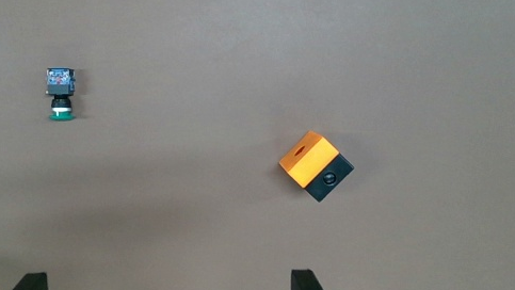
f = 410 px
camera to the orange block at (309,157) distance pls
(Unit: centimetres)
58.5
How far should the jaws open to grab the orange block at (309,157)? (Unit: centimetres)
7.2
